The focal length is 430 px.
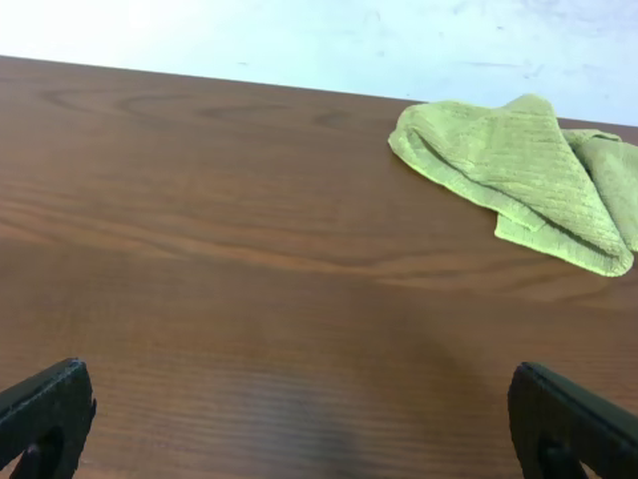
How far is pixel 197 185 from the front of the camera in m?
0.40

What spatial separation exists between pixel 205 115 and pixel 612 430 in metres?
0.50

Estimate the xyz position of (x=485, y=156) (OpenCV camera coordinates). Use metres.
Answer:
(0.164, -0.082, 0.434)

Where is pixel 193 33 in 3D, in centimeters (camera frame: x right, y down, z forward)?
(-16.9, -27.6, 56.8)

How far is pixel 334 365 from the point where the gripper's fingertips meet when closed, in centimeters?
18.5

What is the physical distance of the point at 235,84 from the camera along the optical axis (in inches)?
22.67

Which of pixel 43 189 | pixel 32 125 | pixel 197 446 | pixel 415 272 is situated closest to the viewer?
pixel 197 446

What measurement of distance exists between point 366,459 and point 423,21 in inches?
20.74

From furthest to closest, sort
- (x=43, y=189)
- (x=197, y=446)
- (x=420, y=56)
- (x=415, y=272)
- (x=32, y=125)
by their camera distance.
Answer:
(x=420, y=56), (x=32, y=125), (x=43, y=189), (x=415, y=272), (x=197, y=446)

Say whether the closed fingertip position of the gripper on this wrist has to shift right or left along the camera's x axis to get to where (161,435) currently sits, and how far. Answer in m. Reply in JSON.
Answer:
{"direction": "left", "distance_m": 0.080}

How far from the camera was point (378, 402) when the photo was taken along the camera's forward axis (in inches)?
10.15

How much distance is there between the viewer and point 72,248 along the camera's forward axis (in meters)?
0.32

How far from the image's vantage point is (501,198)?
0.42m

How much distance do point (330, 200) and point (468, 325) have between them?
0.17 metres

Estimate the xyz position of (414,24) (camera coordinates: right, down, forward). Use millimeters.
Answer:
(122, -278, 562)

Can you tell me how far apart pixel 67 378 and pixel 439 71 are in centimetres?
61.3

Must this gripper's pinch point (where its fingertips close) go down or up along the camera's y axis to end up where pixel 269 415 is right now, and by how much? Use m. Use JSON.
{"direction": "down", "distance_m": 0.066}

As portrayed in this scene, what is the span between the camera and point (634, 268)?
37.7 centimetres

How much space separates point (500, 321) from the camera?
1.039 feet

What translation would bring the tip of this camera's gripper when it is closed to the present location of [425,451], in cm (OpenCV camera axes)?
(6.4, 8.2, 14.5)

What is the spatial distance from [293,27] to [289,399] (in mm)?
486

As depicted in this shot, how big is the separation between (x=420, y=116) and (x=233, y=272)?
0.28 metres

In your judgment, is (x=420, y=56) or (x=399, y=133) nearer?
(x=399, y=133)

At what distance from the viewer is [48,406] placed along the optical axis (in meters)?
0.08

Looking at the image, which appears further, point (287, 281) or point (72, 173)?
point (72, 173)

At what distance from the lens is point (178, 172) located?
410 mm

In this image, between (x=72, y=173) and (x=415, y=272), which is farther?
(x=72, y=173)
